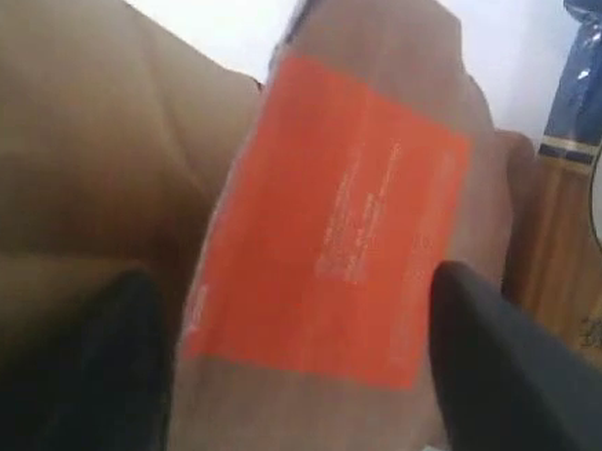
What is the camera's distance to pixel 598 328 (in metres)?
0.24

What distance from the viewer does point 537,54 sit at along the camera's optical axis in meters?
0.28

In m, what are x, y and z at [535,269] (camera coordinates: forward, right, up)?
(0.255, 0.085, -0.016)

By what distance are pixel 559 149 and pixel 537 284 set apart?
0.170 ft

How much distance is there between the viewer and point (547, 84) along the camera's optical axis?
278 mm

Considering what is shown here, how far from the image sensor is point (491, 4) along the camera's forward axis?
0.947 feet

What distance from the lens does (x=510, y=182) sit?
27.0 cm

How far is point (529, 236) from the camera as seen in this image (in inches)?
10.17

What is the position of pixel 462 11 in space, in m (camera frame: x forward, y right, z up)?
(0.292, 0.070, 0.093)

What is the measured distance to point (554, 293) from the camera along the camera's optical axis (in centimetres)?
25.0

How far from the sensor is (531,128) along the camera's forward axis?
0.28 meters

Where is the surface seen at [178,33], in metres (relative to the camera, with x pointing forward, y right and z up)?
(0.332, -0.061, 0.096)

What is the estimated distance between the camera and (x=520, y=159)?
27.3cm
